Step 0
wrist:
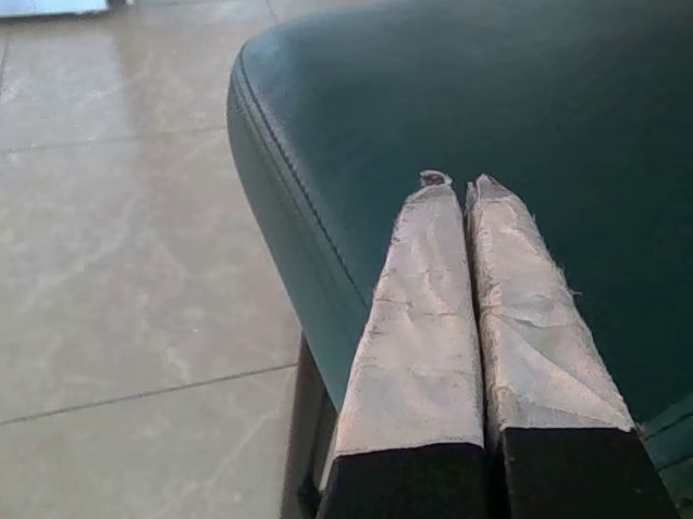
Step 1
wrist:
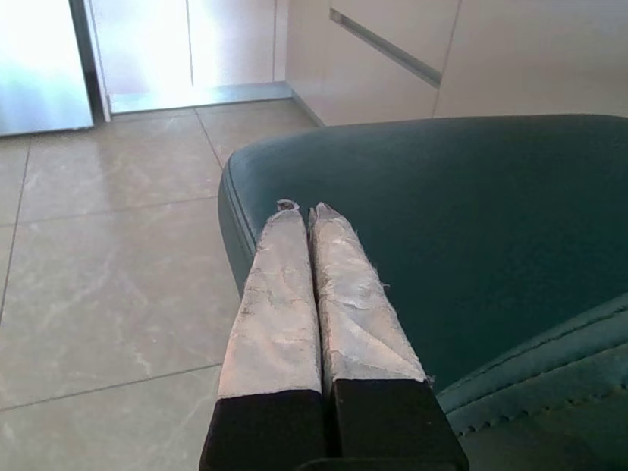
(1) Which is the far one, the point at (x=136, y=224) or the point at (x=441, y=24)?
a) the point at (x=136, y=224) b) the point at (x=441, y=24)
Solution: a
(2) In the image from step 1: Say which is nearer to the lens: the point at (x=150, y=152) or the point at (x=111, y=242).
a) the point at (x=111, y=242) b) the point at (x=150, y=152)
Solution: a
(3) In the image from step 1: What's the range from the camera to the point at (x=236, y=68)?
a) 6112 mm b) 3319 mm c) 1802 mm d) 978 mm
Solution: c
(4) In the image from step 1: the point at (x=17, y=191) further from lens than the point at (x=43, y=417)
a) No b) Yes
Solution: b
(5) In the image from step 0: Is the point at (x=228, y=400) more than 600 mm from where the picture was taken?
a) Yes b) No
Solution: a
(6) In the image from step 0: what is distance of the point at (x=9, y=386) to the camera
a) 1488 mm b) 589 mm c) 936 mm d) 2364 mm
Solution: c
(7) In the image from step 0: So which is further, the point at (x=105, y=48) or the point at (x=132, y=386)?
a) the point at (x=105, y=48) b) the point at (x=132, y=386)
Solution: a
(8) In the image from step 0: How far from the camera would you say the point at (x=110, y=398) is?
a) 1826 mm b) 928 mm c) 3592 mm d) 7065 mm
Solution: b
